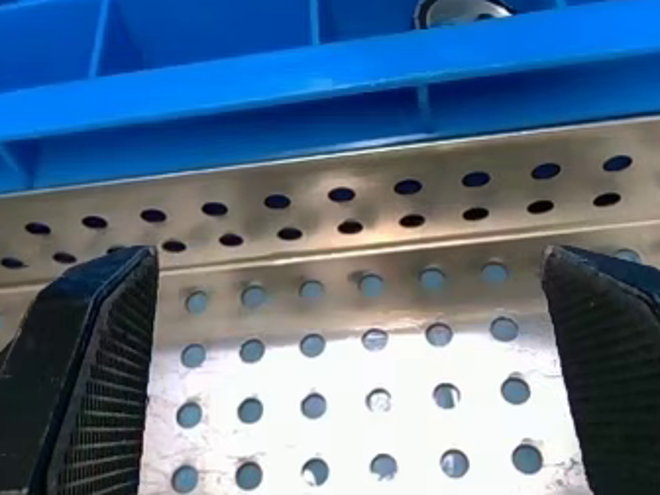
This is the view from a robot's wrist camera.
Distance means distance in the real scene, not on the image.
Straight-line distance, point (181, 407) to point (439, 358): 6.0 cm.
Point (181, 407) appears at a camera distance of 18.1 cm.
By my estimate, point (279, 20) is 21.6 cm from the camera.
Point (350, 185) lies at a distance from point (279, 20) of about 6.9 cm.
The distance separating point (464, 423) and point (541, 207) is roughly 5.3 cm.
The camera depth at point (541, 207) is 18.4 cm.
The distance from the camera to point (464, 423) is 17.0 cm.
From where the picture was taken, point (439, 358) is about 17.8 cm away.
